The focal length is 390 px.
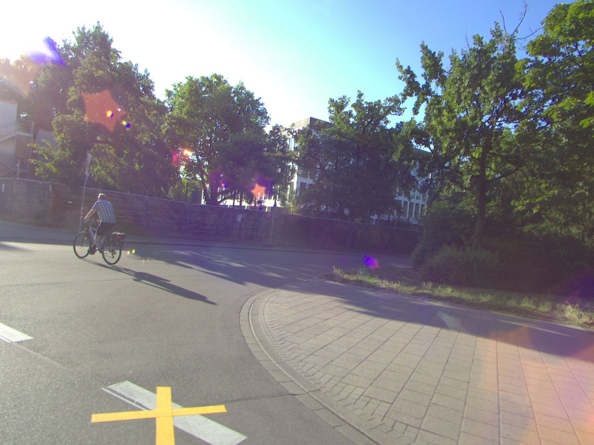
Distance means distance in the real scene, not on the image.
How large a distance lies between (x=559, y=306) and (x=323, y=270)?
8253mm

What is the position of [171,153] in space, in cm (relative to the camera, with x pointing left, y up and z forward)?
(1687, 887, 5329)

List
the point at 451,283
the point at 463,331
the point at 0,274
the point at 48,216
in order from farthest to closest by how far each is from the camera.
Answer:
the point at 48,216 > the point at 451,283 > the point at 0,274 > the point at 463,331

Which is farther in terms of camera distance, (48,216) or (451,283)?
(48,216)

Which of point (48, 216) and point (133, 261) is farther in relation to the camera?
point (48, 216)

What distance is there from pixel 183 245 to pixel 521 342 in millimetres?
16928

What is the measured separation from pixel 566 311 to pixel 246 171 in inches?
769

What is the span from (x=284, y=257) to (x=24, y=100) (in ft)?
158

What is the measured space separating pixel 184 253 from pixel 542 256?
13639 millimetres

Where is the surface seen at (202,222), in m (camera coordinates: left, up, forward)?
(5.88, 0.00, 24.44)

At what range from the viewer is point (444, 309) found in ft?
31.0

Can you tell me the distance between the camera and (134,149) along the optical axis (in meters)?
22.6

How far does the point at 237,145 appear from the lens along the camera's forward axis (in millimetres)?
27109

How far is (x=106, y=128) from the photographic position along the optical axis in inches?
773

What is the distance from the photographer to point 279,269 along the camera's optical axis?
15.0m

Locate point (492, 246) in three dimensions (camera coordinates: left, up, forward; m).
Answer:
(-7.46, -0.87, 15.05)

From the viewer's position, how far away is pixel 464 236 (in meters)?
18.1

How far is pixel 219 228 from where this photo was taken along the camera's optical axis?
2516 centimetres

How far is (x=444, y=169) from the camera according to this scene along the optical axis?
53.7 ft

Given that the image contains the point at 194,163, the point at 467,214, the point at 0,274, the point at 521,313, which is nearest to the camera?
the point at 0,274

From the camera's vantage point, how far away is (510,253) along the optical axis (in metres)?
14.4

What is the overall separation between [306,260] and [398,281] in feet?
21.3

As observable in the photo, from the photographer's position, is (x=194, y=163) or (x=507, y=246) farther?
(x=194, y=163)
